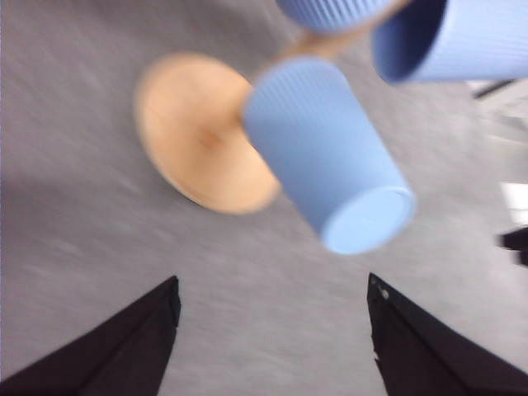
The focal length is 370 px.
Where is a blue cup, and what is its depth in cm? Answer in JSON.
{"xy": [307, 124], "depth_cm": 21.0}
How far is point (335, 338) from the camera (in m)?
0.390
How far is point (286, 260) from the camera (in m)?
0.381
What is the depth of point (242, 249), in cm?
35.1
